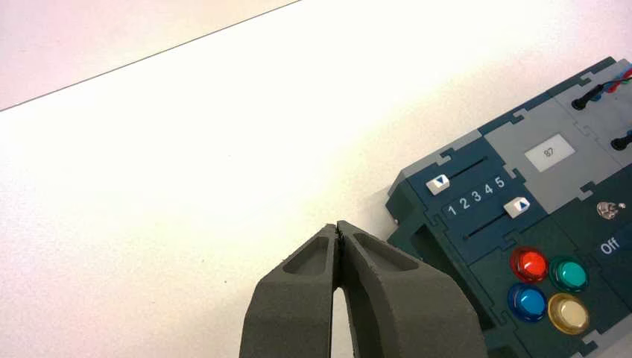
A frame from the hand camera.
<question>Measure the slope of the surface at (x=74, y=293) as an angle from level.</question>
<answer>0°.</answer>
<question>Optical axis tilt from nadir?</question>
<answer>22°.</answer>
